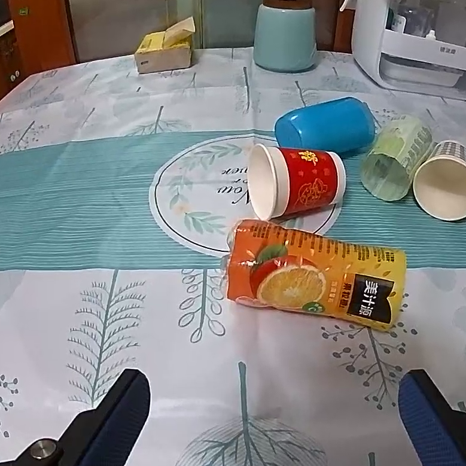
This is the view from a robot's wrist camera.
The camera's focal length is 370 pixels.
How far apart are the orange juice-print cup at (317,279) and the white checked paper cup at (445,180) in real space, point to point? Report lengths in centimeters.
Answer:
20
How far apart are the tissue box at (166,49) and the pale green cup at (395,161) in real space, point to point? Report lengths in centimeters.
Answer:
48
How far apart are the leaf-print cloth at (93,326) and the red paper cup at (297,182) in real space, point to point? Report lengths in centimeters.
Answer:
21
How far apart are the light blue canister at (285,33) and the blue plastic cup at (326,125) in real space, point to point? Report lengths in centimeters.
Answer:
28
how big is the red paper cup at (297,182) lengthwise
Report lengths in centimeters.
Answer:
10
